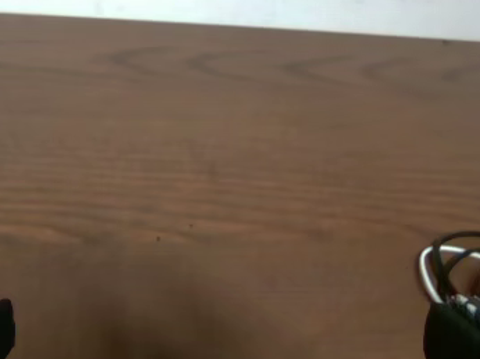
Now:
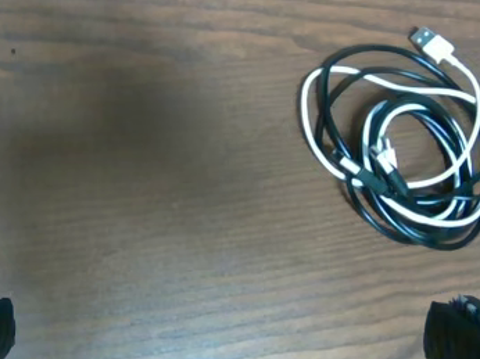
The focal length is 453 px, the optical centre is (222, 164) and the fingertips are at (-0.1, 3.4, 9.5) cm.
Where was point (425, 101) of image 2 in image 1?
out of view
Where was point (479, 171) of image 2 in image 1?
out of view
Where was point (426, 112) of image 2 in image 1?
out of view
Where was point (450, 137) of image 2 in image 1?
out of view
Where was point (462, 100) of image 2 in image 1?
out of view
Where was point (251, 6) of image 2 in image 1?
[365, 204]
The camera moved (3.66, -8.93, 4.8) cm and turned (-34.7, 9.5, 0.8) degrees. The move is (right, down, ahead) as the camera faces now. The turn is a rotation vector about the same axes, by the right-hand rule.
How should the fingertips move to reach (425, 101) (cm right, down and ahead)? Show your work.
Same point in image 1: out of view, so can't triangulate
Estimated depth ≈ 27.6 cm
Right of the camera = (x − centre x) × depth ÷ focal length = (425 − 222) × 27.6 ÷ 453 = 12.4 cm
Down from the camera = (y − centre y) × depth ÷ focal length = (101 − 164) × 27.6 ÷ 453 = -3.8 cm
Offset = (right, down, depth) − fingertips = (12.4, -3.8, 27.6) − (-0.1, 3.4, 9.5) = (12.5, -7.2, 18.1) cm
Between the fingers? no
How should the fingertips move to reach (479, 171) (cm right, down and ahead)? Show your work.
Same point in image 1: out of view, so can't triangulate
Estimated depth ≈ 27.1 cm
Right of the camera = (x − centre x) × depth ÷ focal length = (479 − 222) × 27.1 ÷ 453 = 15.4 cm
Down from the camera = (y − centre y) × depth ÷ focal length = (171 − 164) × 27.1 ÷ 453 = 0.4 cm
Offset = (right, down, depth) − fingertips = (15.4, 0.4, 27.1) − (-0.1, 3.4, 9.5) = (15.5, -3.0, 17.6) cm
Between the fingers? no
